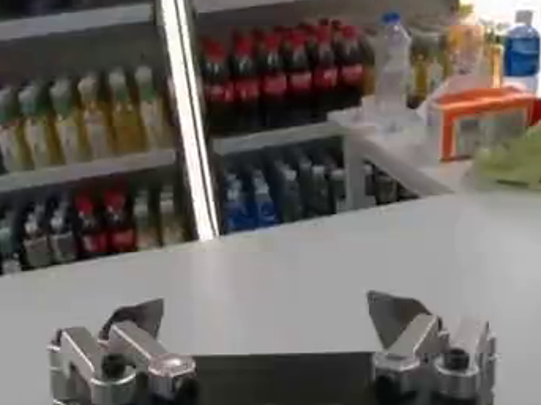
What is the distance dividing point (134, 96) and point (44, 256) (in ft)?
1.585

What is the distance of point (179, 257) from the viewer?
607mm

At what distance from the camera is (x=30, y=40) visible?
1.516 metres

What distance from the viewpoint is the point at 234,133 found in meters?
1.377

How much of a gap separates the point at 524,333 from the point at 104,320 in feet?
1.224

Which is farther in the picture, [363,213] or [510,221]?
[363,213]

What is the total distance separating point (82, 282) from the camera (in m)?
0.576

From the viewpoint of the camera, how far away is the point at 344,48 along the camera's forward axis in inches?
54.09

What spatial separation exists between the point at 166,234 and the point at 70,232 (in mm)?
251

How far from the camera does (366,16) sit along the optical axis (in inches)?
66.75

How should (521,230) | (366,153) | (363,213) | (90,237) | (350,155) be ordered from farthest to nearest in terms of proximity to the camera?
(90,237)
(350,155)
(366,153)
(363,213)
(521,230)

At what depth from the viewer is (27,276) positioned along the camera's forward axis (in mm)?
601

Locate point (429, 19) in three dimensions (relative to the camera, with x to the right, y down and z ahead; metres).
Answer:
(0.506, -0.583, 1.667)

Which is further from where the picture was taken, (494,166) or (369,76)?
(369,76)

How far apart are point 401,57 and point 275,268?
600mm

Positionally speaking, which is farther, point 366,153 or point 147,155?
point 147,155

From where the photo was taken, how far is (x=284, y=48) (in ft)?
4.499

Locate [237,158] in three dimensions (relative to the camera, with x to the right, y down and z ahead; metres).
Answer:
(-0.102, -0.135, 1.588)

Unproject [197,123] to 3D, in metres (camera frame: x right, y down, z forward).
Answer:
(-0.174, -0.189, 1.243)

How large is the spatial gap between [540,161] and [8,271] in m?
1.264

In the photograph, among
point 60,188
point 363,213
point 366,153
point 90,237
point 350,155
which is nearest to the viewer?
point 363,213

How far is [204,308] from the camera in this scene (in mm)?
505

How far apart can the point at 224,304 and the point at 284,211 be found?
37.60 inches
